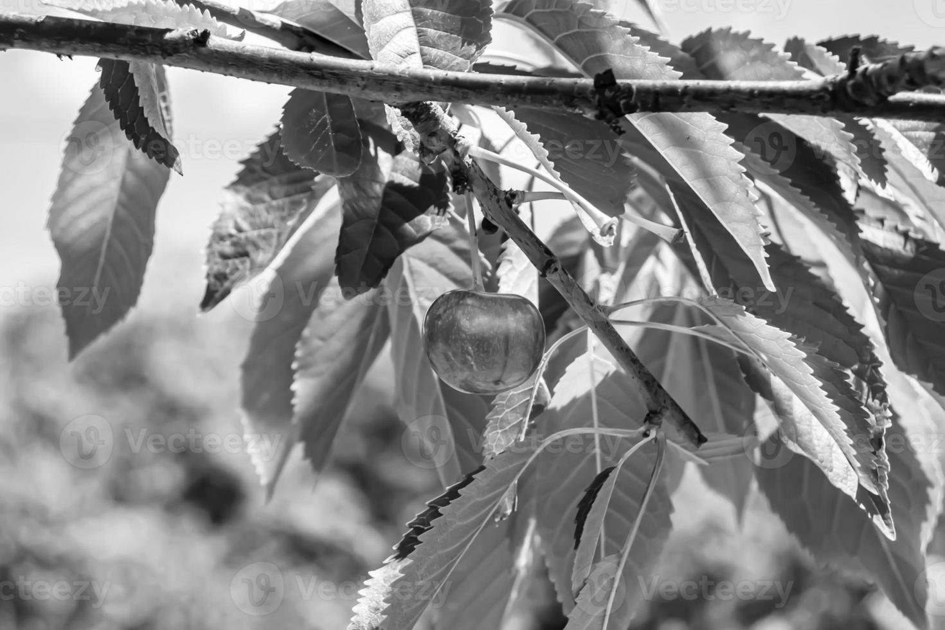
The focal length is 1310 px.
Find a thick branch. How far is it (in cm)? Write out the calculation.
Location: (548, 267)
Endpoints: (412, 106), (695, 446)
Size in pixels = √((695 - 412)² + (446 - 106)²) = 442 px
Actual size ≈ 8.4 cm
Distance from the camera = focal length · actual size / size in pixels = 1310 · 8.4 / 442 = 24.9 cm
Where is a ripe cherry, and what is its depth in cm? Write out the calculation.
Location: (483, 340)
Endpoints: (423, 332), (543, 348)
Size in pixels = √((543 - 423)² + (348 - 332)²) = 121 px
Actual size ≈ 2.4 cm
Distance from the camera = focal length · actual size / size in pixels = 1310 · 2.4 / 121 = 26.0 cm
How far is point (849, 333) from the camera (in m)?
0.309
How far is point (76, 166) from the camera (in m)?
0.365
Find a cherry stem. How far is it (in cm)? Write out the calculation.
Location: (474, 245)
Endpoints: (468, 193), (479, 290)
Size in pixels = √((479 - 468)² + (290 - 193)²) = 98 px
Actual size ≈ 2.0 cm
Distance from the camera = focal length · actual size / size in pixels = 1310 · 2.0 / 98 = 26.7 cm
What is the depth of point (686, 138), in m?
0.254
